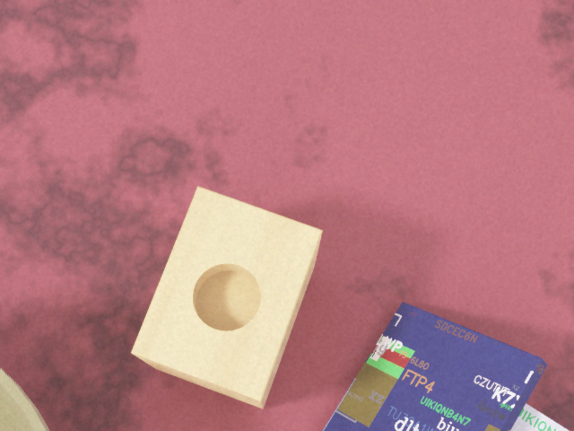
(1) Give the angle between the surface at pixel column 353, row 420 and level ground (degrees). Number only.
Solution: 43
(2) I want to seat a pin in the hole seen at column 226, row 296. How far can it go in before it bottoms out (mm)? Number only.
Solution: 14
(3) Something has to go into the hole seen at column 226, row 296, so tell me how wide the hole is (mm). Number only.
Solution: 24
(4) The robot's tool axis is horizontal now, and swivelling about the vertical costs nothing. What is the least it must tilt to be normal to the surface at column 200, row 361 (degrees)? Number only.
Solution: 90
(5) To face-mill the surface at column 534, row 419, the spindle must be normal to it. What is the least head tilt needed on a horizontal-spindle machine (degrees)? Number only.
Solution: 90
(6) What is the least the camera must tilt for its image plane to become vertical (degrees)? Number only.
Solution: 76
